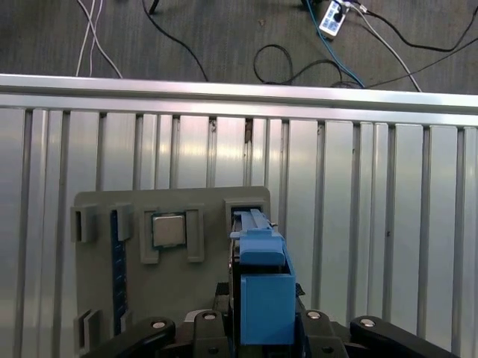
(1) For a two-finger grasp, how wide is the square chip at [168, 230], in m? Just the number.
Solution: 0.032
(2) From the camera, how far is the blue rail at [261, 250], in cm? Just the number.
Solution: 11.9
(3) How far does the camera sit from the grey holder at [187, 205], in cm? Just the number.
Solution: 30.7
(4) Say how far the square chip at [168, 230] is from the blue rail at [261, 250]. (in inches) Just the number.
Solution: 7.9
